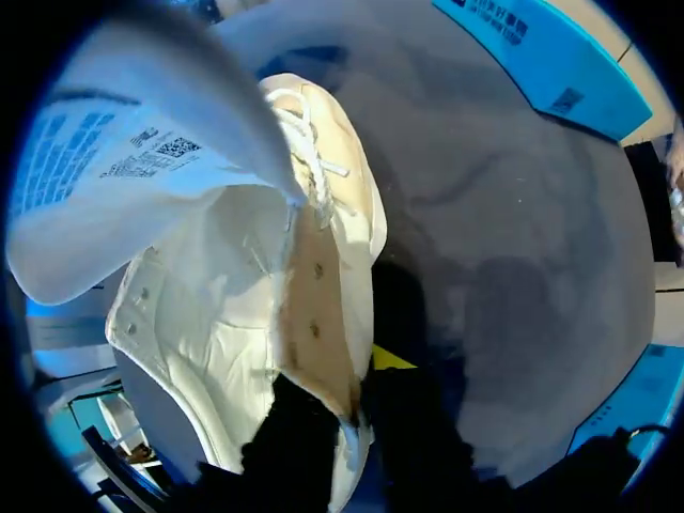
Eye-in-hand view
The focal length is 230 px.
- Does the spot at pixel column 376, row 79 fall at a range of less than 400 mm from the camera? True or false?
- True.
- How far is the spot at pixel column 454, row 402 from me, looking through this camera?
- 140 mm.
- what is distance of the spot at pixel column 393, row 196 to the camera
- 157 mm.
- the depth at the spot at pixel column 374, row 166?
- 161 mm.
